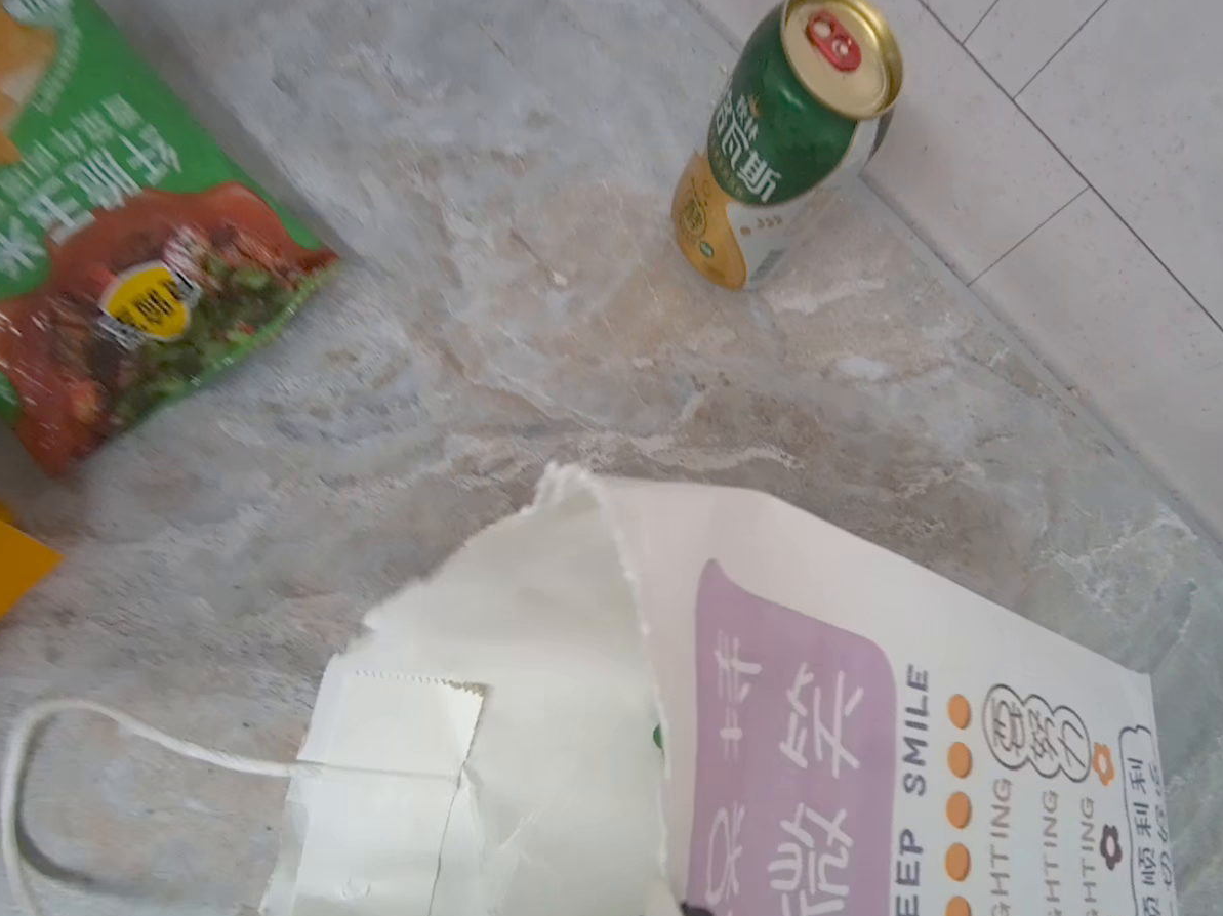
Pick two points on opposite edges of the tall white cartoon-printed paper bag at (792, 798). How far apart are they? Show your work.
Physical size ≈ 29.2 cm
Edge pixels: (289, 798), (1166, 798)
Size in pixels = 1166 - 289 = 877 px
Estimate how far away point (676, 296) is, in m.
0.354
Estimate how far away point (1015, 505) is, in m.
0.406
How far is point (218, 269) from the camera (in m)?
0.263
